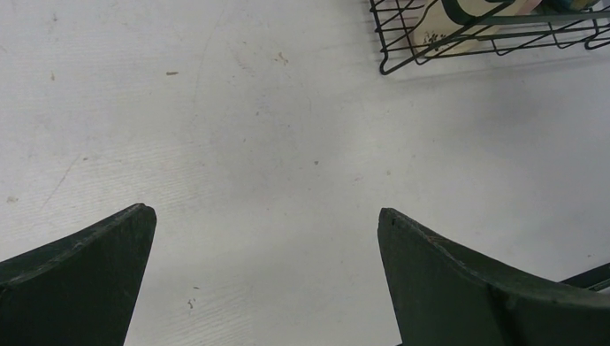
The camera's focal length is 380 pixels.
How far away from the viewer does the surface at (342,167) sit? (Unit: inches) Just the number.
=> 17.7
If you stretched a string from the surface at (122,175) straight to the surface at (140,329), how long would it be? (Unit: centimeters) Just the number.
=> 14.8
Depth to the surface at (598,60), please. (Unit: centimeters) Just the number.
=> 63.1
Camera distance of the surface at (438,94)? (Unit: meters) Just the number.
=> 0.514
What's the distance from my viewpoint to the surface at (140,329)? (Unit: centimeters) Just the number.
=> 35.1
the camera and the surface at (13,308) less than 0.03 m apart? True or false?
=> false
